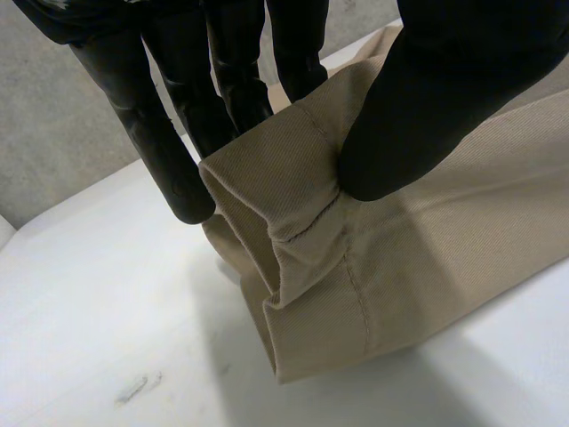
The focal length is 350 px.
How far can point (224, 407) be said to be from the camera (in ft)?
0.504

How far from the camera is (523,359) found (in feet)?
0.406

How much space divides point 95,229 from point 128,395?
29.4 centimetres

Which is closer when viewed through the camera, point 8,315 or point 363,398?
point 363,398

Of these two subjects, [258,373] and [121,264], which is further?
[121,264]

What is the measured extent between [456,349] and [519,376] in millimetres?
21

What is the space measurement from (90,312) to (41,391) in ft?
0.205

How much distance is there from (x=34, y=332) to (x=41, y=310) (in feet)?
0.102

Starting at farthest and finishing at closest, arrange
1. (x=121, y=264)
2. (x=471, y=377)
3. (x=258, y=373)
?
(x=121, y=264), (x=258, y=373), (x=471, y=377)

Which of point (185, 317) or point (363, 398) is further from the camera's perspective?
point (185, 317)

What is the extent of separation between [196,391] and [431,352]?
0.357 ft

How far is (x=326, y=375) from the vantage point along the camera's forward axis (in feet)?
0.483

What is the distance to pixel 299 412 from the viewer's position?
0.140 meters

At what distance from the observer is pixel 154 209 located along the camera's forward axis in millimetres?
392

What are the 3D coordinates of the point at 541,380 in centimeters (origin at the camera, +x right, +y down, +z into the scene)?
(8.7, 5.6, 11.7)

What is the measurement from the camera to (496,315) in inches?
5.37

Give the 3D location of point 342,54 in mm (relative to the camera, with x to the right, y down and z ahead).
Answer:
(116, -328, 703)

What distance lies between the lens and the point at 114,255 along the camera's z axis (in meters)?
0.334

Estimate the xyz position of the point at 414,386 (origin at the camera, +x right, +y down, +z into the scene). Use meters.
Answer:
(0.049, 0.064, 0.130)

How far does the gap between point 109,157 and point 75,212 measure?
0.508ft

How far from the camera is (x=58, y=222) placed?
531mm

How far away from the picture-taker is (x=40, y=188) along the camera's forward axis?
24.96 inches

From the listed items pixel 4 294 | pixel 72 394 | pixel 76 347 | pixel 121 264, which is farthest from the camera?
pixel 4 294
